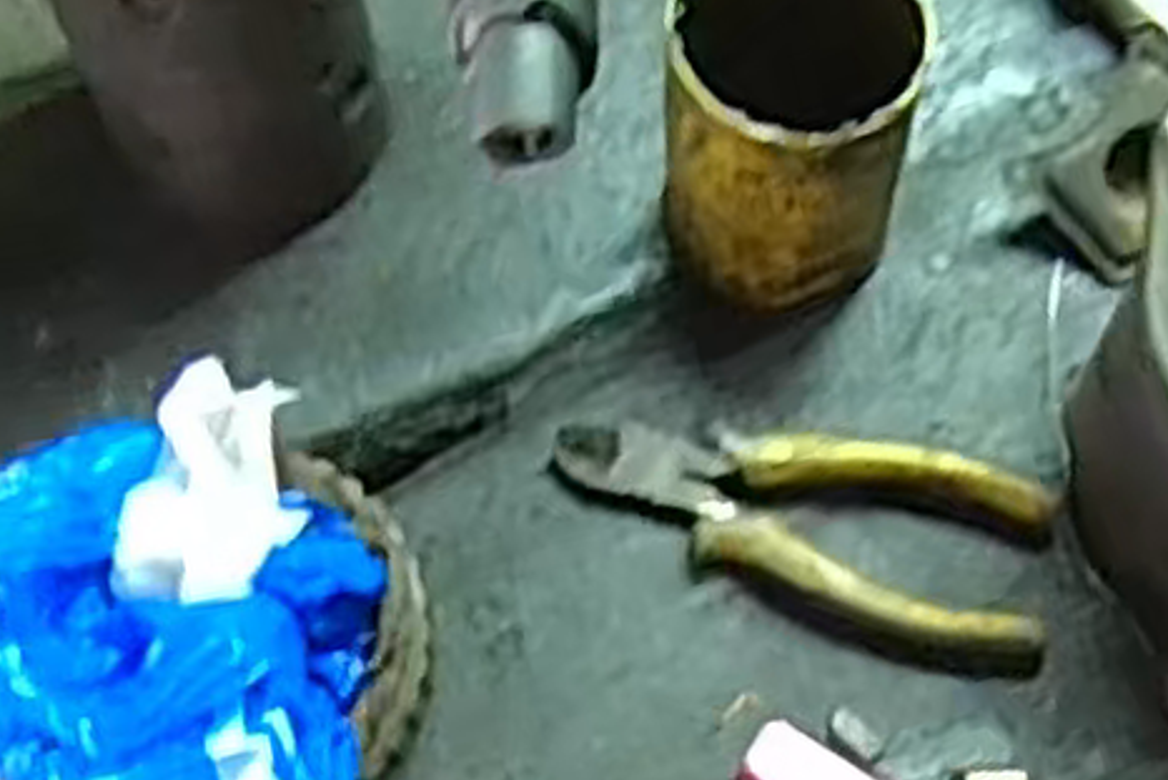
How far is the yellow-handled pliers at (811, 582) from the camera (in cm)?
56.6
